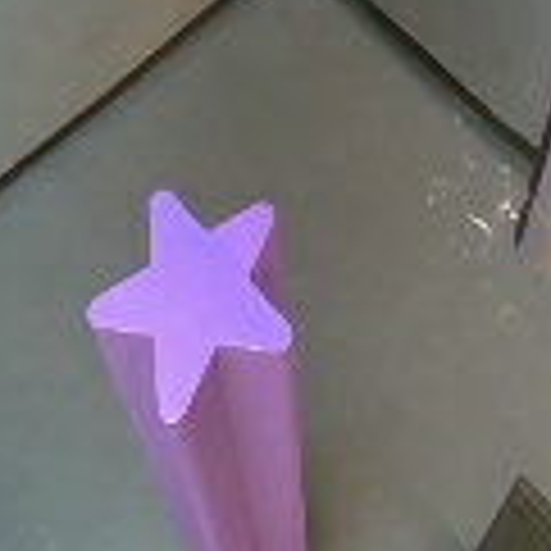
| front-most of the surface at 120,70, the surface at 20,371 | surface at 20,371 |
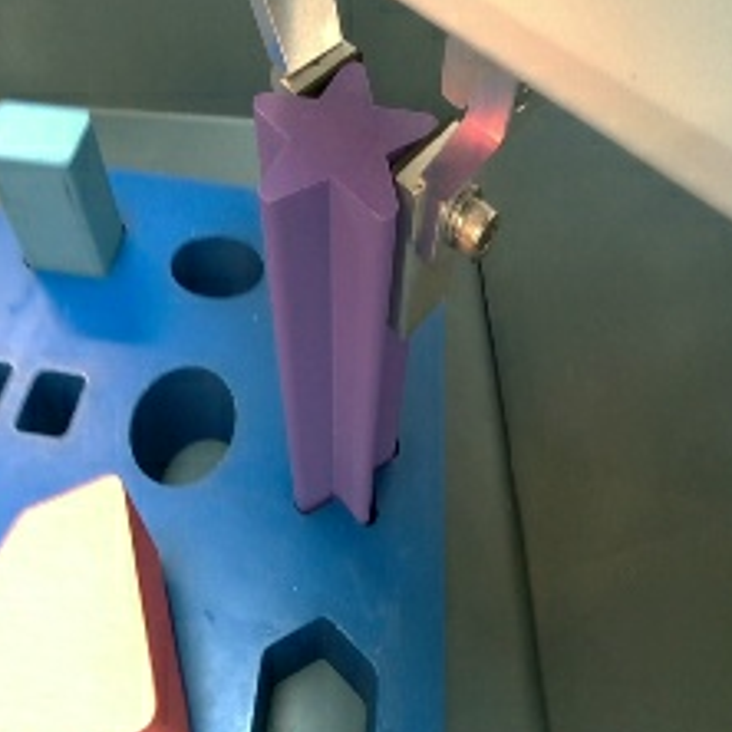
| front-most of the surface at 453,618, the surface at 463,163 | surface at 463,163 |
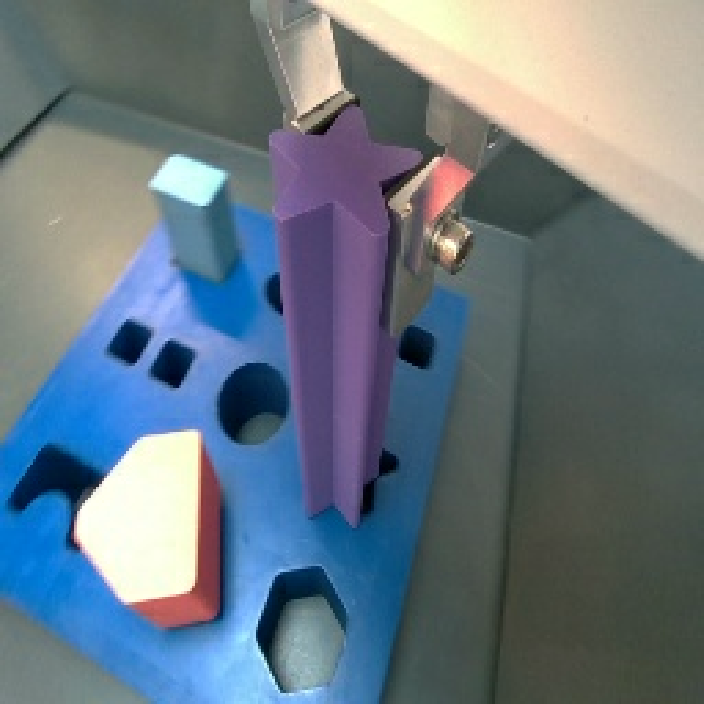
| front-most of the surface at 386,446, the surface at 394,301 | surface at 394,301 |
